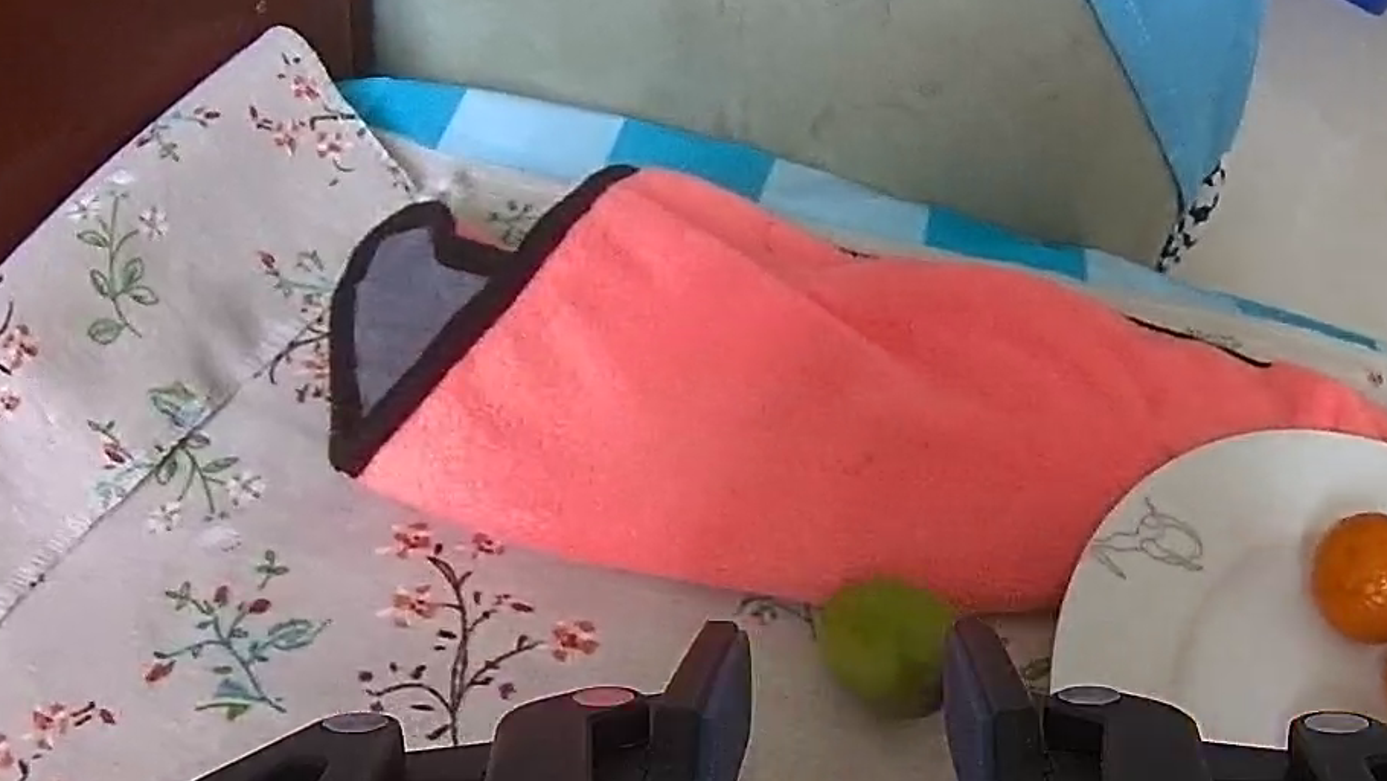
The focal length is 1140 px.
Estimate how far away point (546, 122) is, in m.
0.381
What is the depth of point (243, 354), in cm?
27.5
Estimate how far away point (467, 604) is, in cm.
23.7
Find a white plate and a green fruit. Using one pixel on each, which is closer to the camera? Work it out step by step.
White plate: pixel (1189, 603), depth: about 26.3 cm
Green fruit: pixel (884, 630), depth: about 23.8 cm
Depths: 23.8 < 26.3
Answer: green fruit
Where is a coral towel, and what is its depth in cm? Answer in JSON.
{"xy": [682, 389], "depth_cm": 26.2}
